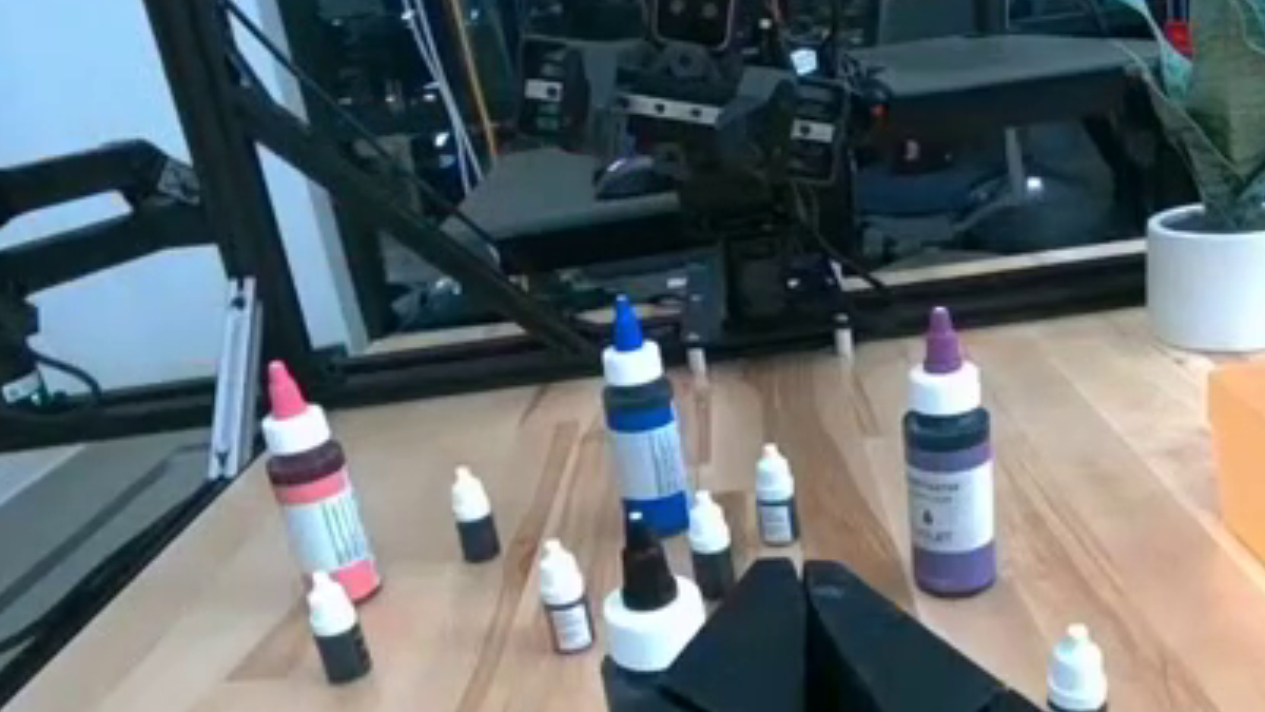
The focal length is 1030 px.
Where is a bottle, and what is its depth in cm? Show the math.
Position in the image: (950, 454)
Edge pixels: (943, 308), (953, 592)
Size in the image = sqrt((953 - 943)^2 + (592 - 308)^2) = 284 px
Real size ≈ 11.7 cm
Depth = focal length * real size / size in the image = 1030 * 11.7 / 284 = 42.4 cm
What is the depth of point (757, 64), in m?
0.581
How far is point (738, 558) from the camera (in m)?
0.464
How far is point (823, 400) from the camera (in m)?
0.620
